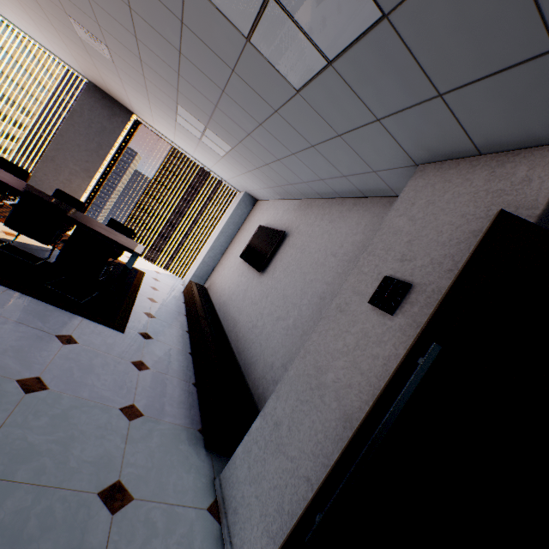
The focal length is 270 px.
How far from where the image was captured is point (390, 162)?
7.70ft

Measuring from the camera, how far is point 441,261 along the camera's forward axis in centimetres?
158

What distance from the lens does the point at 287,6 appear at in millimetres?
1562

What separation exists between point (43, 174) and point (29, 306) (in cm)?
482

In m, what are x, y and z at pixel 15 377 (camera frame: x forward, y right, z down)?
(2.03, -1.91, 0.76)

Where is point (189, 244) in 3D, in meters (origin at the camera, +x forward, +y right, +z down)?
(62.06, -19.30, -6.69)

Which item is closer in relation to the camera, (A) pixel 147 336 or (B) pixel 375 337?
(B) pixel 375 337

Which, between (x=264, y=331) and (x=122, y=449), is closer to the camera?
(x=122, y=449)

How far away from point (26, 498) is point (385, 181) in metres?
3.39

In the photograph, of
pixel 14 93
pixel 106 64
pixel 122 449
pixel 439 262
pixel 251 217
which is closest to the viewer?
pixel 439 262

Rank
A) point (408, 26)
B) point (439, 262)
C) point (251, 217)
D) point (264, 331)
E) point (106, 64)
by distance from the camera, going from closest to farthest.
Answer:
point (408, 26), point (439, 262), point (264, 331), point (106, 64), point (251, 217)

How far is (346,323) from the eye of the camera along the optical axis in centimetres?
193

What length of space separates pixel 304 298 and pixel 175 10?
2842 millimetres

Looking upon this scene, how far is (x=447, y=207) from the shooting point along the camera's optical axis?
5.71ft

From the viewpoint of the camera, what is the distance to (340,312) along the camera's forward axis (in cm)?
204

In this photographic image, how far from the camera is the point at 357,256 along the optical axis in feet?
9.37

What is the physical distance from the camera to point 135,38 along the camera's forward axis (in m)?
2.98

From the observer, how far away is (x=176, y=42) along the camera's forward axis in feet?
8.47

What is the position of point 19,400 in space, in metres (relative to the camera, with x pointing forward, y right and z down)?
(1.89, -1.75, 0.86)

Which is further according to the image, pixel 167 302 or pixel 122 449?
pixel 167 302

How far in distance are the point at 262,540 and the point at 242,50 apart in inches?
132

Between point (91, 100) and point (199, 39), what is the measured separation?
5.37m

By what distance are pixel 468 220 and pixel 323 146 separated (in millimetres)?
1643
